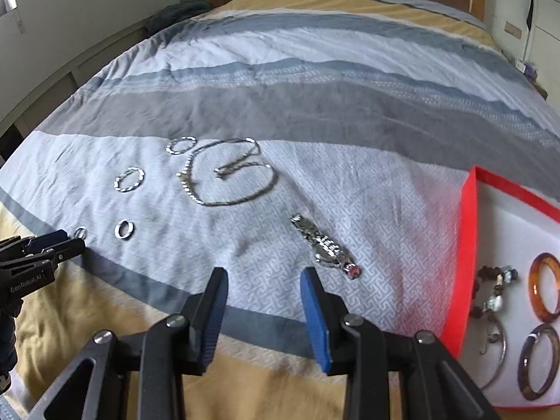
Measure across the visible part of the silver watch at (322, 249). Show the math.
Real size ≈ 2.1 cm
Edges: (315, 258), (332, 238)
Apparent size = √((332 - 315)² + (258 - 238)²) = 26 px
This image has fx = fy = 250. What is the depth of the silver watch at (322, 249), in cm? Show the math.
Depth = focal length × real size / apparent size = 250 × 2.1 / 26 = 20.2 cm
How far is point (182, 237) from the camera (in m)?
0.212
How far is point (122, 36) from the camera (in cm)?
115.1
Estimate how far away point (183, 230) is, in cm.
21.6
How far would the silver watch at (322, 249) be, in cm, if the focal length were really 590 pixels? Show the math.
Depth = focal length × real size / apparent size = 590 × 2.1 / 26 = 47.7 cm
